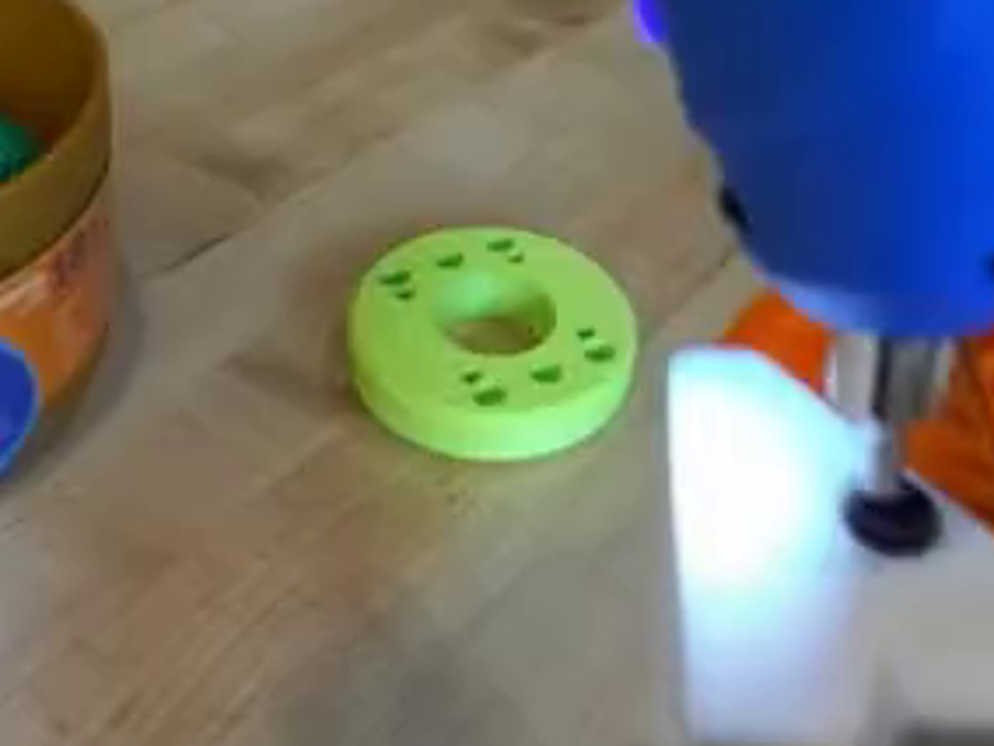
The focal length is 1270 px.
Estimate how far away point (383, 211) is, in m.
0.46
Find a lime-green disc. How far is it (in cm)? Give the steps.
Pixel: (491, 320)
Edges: (351, 344), (635, 344)
Apparent span = 635 − 351 = 284 px
Actual span ≈ 8.4 cm
Depth = focal length × actual span / apparent span = 1270 × 8.4 / 284 = 37.6 cm
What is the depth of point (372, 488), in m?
0.35
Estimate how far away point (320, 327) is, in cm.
40.4
